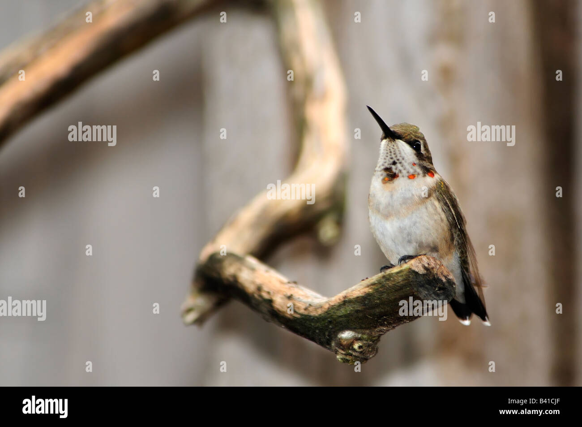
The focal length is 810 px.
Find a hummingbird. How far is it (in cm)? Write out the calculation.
Position in the image: (422, 215)
Opposite edges: (368, 106), (485, 323)
Apparent size = sqrt((485 - 368)**2 + (323 - 106)**2) = 247 px
True size ~ 8.3 cm
Depth = focal length * true size / apparent size = 810 * 8.3 / 247 = 27.2 cm
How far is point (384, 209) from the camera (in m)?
0.27
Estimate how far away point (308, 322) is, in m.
0.30
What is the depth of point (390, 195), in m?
0.27
